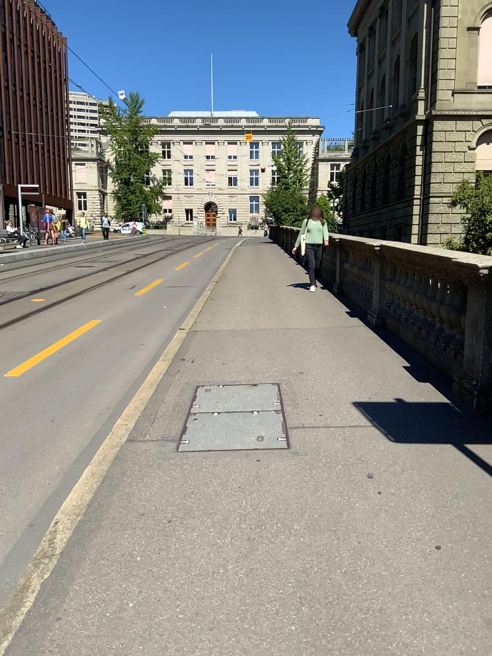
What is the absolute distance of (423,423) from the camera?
378 centimetres

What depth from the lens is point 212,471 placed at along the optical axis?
10.2ft

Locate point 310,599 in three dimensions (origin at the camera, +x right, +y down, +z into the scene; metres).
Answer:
(0.23, 1.02, 2.03)

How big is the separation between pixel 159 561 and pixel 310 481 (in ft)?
3.21

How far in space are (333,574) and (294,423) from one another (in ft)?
5.47

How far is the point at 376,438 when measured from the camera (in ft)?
11.6

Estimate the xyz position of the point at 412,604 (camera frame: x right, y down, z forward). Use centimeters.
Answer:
(60, 102, 199)

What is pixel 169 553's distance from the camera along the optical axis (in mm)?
2342

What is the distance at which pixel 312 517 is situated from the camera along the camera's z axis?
259cm

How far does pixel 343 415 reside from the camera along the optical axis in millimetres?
3951

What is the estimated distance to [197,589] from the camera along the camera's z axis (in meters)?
2.11

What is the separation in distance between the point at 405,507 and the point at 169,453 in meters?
1.44

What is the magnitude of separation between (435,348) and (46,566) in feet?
12.4

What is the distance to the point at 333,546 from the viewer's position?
7.74ft

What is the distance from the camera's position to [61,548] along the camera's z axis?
243cm

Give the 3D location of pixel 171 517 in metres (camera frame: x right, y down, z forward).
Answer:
(-0.36, 0.92, 2.63)
